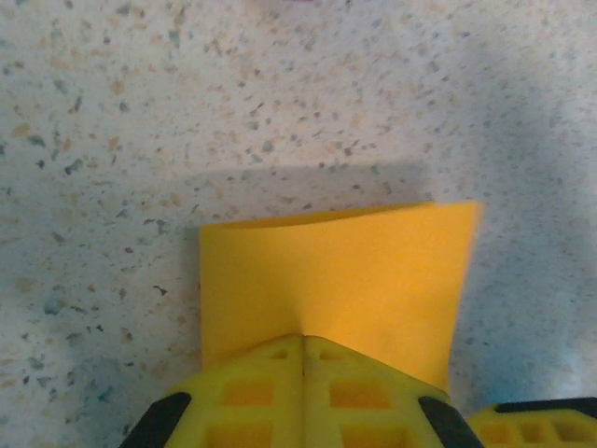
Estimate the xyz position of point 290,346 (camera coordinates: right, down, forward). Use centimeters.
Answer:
(-0.2, 2.8, 8.3)

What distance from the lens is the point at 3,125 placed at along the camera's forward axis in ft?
0.24

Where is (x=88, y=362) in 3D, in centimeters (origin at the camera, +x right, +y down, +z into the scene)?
(-4.6, 3.1, 7.9)

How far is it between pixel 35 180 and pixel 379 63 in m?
0.11

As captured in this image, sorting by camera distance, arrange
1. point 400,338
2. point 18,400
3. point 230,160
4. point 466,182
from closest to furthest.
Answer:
point 18,400, point 230,160, point 400,338, point 466,182

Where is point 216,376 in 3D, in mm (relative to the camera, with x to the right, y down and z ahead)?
(-16, 30, 70)

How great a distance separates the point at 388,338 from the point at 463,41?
12.7 cm

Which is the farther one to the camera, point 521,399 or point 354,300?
point 521,399

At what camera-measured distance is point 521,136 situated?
177 mm

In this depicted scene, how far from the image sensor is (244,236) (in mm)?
87

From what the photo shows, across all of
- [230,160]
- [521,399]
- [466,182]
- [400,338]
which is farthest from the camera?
[521,399]

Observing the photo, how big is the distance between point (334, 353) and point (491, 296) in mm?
112

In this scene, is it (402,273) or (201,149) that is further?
(402,273)

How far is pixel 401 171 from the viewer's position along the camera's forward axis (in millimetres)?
132

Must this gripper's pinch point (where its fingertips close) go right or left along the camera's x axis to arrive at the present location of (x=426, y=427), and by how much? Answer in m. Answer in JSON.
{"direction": "right", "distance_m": 0.018}

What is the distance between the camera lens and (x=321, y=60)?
0.373 feet

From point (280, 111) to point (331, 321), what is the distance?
0.06 m

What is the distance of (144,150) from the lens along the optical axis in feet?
0.28

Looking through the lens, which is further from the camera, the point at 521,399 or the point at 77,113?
the point at 521,399

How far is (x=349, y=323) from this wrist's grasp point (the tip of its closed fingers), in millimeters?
20

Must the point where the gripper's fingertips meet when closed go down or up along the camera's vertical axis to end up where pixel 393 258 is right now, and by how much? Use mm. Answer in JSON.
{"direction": "up", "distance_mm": 24}

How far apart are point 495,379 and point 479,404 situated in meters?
0.01

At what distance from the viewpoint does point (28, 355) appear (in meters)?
0.07

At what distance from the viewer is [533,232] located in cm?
18.1

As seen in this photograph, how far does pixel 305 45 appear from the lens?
11.1cm

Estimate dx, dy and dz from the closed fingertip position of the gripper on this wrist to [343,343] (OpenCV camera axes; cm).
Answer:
(1.2, 0.1, 1.3)
